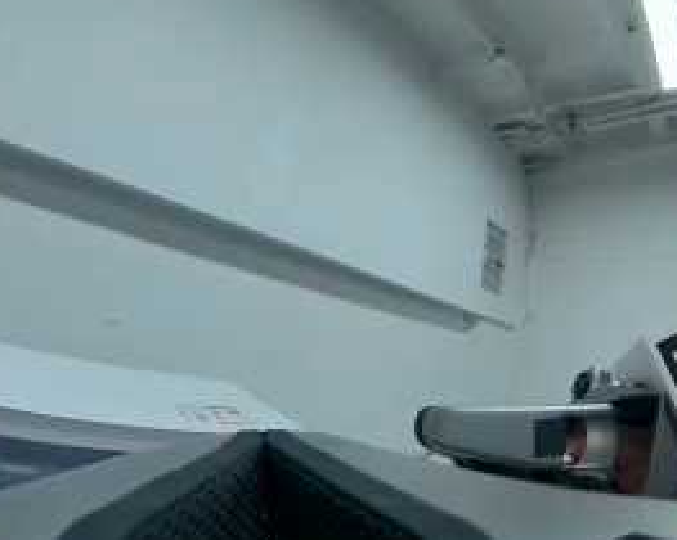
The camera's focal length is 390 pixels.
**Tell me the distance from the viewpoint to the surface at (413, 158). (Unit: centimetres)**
235.8 centimetres

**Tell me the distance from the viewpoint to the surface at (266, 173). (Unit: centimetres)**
160.4 centimetres

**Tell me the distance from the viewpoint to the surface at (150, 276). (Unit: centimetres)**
140.0 centimetres

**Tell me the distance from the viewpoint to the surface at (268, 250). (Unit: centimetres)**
179.4 centimetres

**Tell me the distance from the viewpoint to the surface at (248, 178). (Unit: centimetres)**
154.1 centimetres

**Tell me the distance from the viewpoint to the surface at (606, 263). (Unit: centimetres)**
318.3 centimetres

